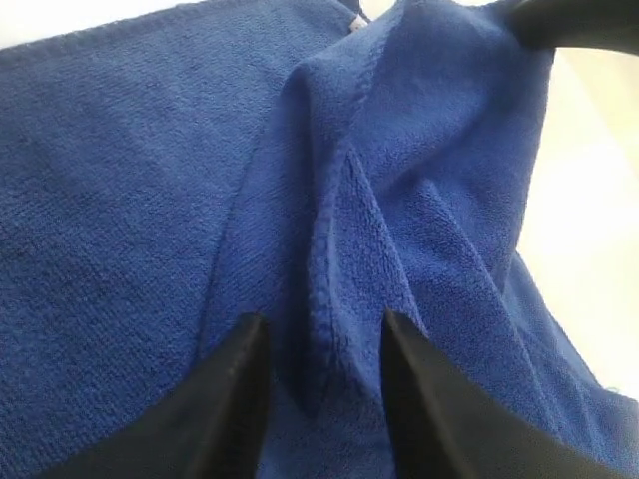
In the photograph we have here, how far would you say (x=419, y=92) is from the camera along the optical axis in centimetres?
21.2

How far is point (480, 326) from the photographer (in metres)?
0.181

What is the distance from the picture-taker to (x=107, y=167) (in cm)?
13.1

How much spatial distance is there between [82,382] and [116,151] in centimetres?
6.0

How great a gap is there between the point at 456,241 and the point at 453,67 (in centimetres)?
8.5

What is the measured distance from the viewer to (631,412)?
10.58 inches

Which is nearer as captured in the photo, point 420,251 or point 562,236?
point 420,251

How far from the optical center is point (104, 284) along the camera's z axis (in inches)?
4.63

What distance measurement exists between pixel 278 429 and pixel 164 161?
0.081 m

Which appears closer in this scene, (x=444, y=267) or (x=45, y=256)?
(x=45, y=256)

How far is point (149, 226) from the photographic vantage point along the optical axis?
13.1 cm

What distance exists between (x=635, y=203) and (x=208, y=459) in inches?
22.04

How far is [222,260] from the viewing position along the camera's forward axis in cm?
14.0

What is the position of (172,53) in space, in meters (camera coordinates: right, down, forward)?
(-0.048, -0.054, 0.163)

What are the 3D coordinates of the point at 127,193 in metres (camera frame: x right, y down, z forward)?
(-0.051, -0.006, 0.131)

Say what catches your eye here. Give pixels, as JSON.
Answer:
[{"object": "towel", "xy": [329, 300]}]

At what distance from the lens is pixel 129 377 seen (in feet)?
0.369

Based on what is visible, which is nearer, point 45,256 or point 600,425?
point 45,256
